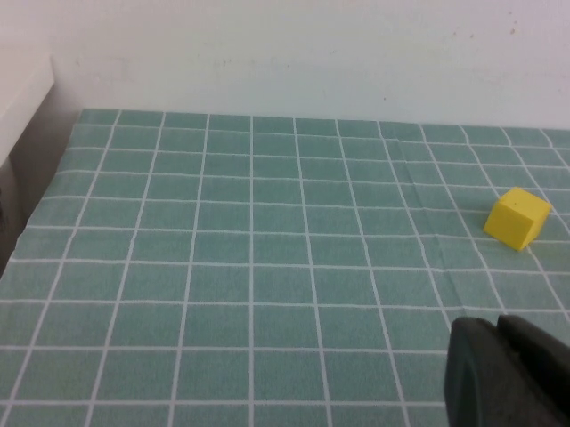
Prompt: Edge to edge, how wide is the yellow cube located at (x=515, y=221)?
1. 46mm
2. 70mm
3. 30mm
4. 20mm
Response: 1

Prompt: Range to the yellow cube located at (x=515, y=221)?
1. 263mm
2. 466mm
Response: 2

